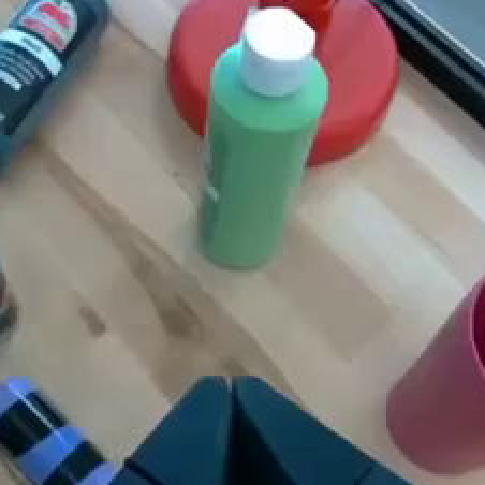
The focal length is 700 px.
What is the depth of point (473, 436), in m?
0.280
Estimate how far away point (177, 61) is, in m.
0.434
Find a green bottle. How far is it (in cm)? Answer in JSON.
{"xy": [269, 86], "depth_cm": 27.5}
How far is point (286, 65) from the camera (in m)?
0.264
